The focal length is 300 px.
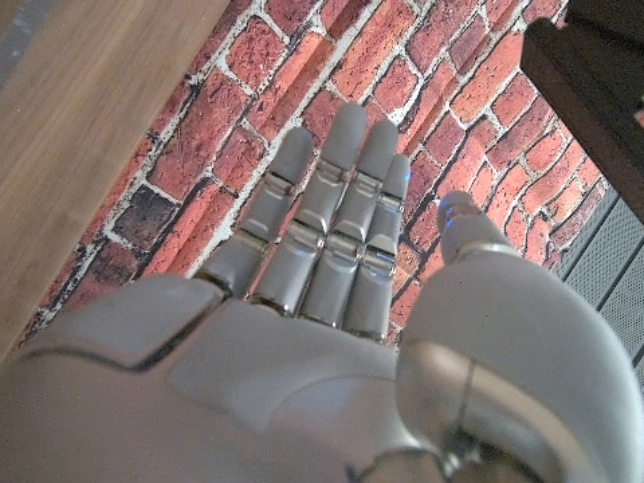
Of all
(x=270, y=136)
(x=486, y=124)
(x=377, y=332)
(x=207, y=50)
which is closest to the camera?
(x=377, y=332)

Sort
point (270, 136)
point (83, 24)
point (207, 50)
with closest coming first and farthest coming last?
point (83, 24), point (207, 50), point (270, 136)

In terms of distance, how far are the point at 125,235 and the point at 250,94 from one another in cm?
27.3

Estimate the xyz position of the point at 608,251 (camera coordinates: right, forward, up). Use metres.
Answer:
(1.260, 1.181, -0.040)

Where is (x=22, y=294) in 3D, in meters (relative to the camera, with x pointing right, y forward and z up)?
(-0.358, 0.400, -0.060)

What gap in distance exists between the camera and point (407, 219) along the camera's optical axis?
1.879 feet

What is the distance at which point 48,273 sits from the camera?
17.05 inches

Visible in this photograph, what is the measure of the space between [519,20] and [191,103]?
23.68 inches

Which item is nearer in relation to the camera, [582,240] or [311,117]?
[311,117]

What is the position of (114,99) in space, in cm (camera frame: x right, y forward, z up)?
(-20.8, 33.3, 13.3)

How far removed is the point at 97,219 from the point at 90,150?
155 mm

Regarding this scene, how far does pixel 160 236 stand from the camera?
49.7 centimetres

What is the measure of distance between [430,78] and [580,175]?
434 mm

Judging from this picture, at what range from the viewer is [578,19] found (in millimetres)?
136

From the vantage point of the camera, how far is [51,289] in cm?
47.4

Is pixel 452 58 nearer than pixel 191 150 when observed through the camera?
No

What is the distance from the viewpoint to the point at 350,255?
0.410 feet

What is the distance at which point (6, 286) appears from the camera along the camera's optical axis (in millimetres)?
355

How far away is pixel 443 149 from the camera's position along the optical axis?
569 millimetres

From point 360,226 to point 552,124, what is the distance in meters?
0.699

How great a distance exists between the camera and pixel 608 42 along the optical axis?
0.426 ft

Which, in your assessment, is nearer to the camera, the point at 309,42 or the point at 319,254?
the point at 319,254

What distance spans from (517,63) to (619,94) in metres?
0.556
